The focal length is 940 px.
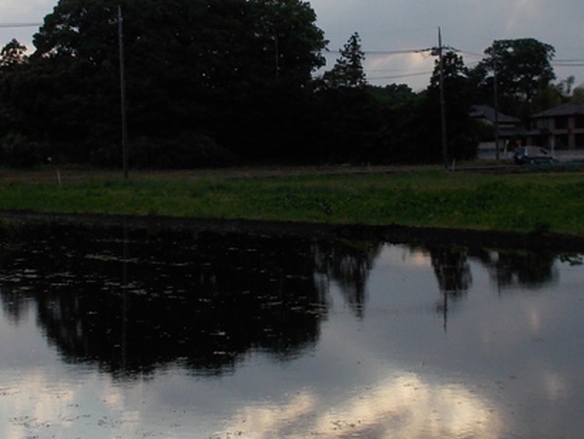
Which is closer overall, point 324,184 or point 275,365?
point 275,365

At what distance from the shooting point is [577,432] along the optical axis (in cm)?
661

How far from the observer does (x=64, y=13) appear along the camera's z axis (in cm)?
6849

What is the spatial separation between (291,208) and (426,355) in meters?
17.4

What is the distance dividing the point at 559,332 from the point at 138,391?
14.7ft

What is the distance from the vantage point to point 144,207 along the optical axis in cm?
2833

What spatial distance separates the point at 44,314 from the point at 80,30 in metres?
59.5

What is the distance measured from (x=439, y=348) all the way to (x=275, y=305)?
127 inches

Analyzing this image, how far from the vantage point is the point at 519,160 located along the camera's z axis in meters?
61.7

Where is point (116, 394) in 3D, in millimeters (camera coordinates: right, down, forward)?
(-1449, 1430, 8047)

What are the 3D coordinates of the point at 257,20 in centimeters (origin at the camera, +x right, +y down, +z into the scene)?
(-288, -1650, 7707)

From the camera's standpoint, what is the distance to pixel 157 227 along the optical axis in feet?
80.7

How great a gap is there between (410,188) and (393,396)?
25.5 m

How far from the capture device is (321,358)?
9099 millimetres

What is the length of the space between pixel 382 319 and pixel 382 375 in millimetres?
2621

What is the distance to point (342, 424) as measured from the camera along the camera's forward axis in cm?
699

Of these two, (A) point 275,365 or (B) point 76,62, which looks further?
(B) point 76,62

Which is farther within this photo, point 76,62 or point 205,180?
point 76,62

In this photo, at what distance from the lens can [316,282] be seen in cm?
1403

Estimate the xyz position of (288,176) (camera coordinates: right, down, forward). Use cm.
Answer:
(-16, -229, 4900)

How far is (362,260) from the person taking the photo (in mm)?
16848

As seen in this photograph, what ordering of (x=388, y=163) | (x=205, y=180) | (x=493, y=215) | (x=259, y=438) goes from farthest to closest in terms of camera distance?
(x=388, y=163), (x=205, y=180), (x=493, y=215), (x=259, y=438)

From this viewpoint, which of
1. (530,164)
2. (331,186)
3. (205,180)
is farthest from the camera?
(530,164)
